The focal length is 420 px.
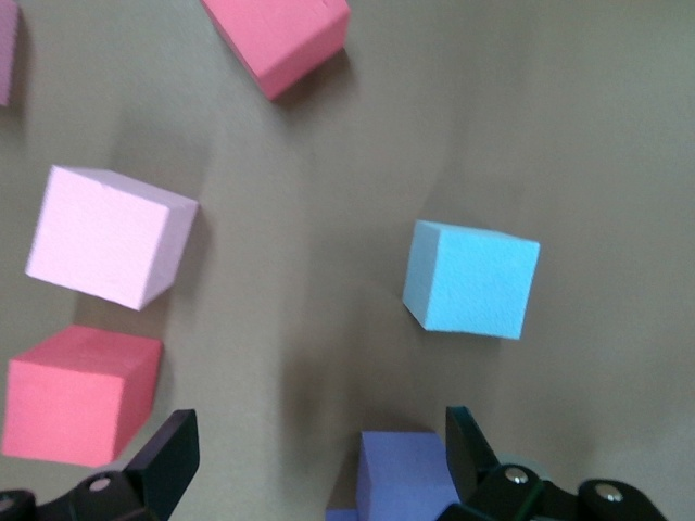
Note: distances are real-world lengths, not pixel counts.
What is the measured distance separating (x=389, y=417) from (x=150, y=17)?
314mm

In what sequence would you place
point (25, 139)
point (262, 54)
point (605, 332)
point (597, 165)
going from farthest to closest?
point (605, 332) > point (597, 165) > point (25, 139) > point (262, 54)

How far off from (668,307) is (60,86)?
451 mm

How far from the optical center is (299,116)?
0.888 ft

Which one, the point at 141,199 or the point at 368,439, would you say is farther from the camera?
the point at 368,439

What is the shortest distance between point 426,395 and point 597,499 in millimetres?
229

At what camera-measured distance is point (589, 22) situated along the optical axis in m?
0.28

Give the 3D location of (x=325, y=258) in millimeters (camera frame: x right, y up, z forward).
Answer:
(-17, 2, 291)

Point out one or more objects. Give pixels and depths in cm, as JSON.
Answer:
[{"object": "light blue foam cube", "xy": [472, 278], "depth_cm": 23.7}]

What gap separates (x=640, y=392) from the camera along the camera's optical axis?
33.1 cm

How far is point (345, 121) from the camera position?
273 millimetres

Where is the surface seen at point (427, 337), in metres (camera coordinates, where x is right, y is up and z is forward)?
(0.057, -0.055, 0.308)

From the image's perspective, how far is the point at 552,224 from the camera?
299mm

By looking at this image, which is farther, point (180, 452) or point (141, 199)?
point (141, 199)

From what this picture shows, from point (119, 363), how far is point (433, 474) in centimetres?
21.0

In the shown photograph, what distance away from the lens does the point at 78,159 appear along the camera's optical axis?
10.54 inches

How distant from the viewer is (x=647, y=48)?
0.28 m

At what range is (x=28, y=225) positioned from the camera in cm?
27.3
